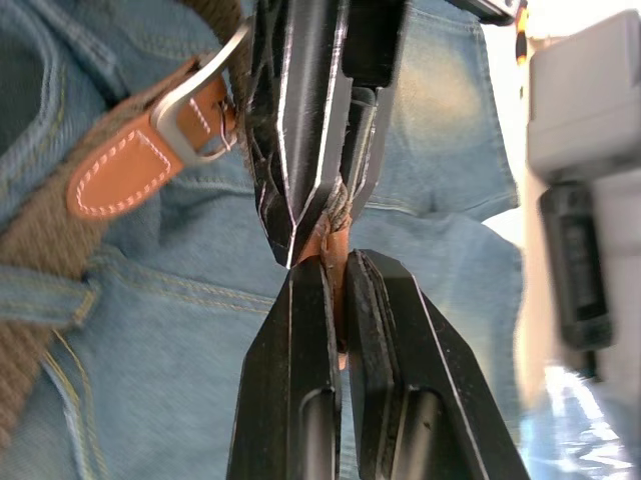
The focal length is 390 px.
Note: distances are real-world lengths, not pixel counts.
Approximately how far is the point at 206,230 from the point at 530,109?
1.667 feet

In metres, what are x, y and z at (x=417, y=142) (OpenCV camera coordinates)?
(0.086, -0.083, 0.347)

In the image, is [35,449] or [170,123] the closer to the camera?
[170,123]

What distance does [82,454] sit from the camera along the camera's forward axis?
16.8cm

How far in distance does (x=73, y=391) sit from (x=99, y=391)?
0.011 meters

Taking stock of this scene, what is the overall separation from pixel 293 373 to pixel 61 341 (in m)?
0.148

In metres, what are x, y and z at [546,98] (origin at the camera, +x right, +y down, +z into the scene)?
(0.305, -0.186, 0.523)

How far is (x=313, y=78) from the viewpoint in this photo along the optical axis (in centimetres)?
8.1

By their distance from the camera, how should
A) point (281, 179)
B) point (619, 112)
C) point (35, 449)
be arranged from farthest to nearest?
point (619, 112) > point (35, 449) > point (281, 179)

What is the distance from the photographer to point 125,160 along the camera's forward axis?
0.377ft

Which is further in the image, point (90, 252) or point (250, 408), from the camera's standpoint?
point (90, 252)

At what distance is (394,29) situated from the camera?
0.276 ft

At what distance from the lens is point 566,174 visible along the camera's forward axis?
50.1 cm

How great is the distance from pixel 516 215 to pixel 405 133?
224mm

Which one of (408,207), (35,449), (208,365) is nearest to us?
(35,449)

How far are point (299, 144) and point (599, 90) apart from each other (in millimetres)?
543

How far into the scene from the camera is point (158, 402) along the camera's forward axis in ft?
0.623

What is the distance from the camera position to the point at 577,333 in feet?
1.599

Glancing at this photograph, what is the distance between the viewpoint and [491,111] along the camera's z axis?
438 millimetres

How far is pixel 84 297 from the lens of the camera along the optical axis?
167 mm

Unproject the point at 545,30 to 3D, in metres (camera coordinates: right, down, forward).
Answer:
(0.325, -0.297, 0.561)

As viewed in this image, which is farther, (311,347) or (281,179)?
(281,179)

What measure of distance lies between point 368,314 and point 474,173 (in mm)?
372
